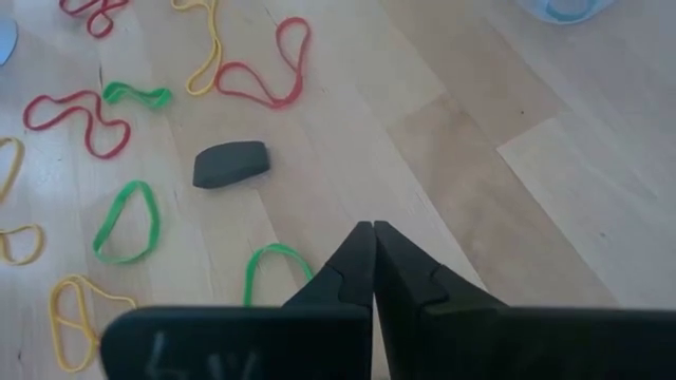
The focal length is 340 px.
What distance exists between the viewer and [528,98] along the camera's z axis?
0.203m

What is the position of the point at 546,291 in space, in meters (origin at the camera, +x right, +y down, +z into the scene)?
(0.104, 0.051, 0.168)

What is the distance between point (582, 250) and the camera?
0.558 ft

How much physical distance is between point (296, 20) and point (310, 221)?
0.545 feet

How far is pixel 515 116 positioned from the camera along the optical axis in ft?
0.660

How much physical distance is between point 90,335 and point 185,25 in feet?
0.852

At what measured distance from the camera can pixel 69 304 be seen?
242mm

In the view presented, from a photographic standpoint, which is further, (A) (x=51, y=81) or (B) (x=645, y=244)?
(A) (x=51, y=81)

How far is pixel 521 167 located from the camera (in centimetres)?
19.1

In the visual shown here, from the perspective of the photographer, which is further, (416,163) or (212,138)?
(212,138)

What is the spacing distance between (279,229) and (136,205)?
4.71 inches

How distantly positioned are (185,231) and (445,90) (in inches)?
7.78

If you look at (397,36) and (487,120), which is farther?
(397,36)

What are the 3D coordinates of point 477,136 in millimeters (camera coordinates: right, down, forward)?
(84, -31, 204)

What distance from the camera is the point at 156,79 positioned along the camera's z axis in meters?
0.294

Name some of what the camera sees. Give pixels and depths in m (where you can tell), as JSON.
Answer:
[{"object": "green band", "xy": [273, 263]}, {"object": "black block", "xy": [229, 164], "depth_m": 0.224}]

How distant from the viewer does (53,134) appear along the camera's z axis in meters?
0.307

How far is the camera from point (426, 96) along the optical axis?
0.726 ft
